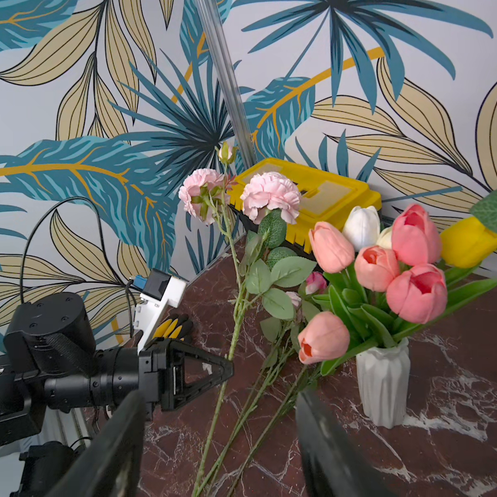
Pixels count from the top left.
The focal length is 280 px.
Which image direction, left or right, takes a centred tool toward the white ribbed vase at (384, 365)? right
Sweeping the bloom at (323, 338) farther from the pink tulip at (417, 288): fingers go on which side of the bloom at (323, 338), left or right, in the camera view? right
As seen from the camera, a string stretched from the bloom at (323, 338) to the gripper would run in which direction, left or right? left
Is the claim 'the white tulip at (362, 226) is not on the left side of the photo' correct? yes
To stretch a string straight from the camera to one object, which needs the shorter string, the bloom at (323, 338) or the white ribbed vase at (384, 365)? the bloom
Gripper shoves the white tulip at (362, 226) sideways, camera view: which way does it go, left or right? right
